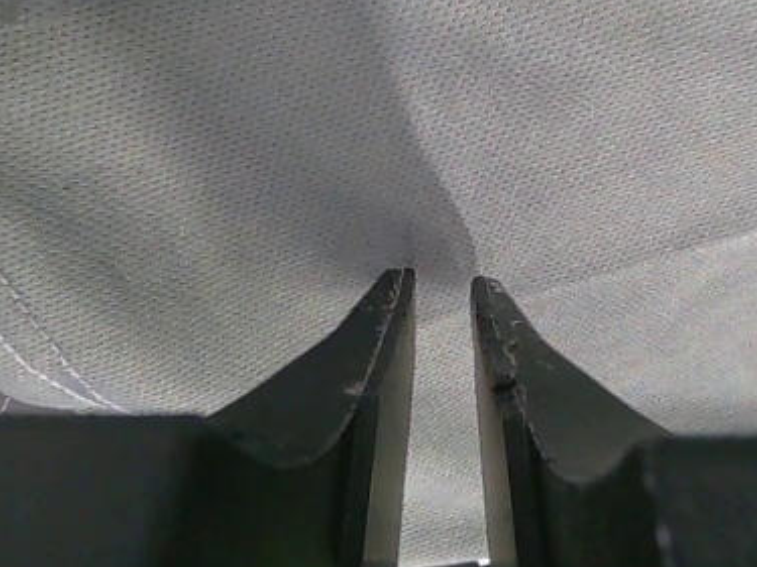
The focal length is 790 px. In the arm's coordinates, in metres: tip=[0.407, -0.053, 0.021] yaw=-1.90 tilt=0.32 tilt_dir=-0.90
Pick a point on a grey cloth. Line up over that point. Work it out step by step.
Grey cloth: at (677, 19)
Spot straight below the gripper: (436, 267)
Offset right in the picture ≈ 0.041 m
Offset up in the picture ≈ 0.050 m
Picture right, in the arm's axes = (cos(yaw), sin(yaw)) = (cos(-1.90), sin(-1.90)) = (-0.323, -0.946)
Picture up, in the arm's axes = (-sin(yaw), cos(yaw)) = (0.946, -0.323)
Move = offset right · picture right + offset up · picture up = 0.041 · (-0.323, -0.946) + 0.050 · (0.946, -0.323) = (0.034, -0.055) m
Target = tip + move = (0.407, -0.053) + (0.034, -0.055) = (0.441, -0.108) m
Length of the move = √(0.034² + (-0.055)²) = 0.065 m
Lined up before moving (within 0.02 m)? 0.065 ≥ 0.02, so no
